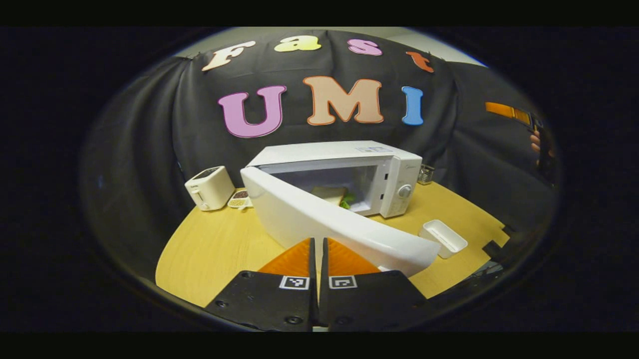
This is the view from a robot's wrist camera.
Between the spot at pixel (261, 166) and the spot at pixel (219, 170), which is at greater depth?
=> Measured from the camera, the farther of the spot at pixel (261, 166) and the spot at pixel (219, 170) is the spot at pixel (219, 170).
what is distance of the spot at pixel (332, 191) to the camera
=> The camera is separated from the spot at pixel (332, 191) by 50cm.
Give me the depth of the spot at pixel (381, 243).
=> The camera depth at the spot at pixel (381, 243) is 12cm.
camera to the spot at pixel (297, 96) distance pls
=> The range from the camera to the spot at pixel (297, 96) is 56cm.
